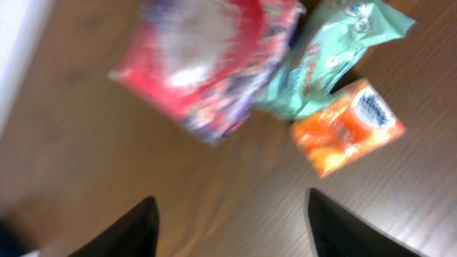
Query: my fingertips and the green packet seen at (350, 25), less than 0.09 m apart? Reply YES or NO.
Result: NO
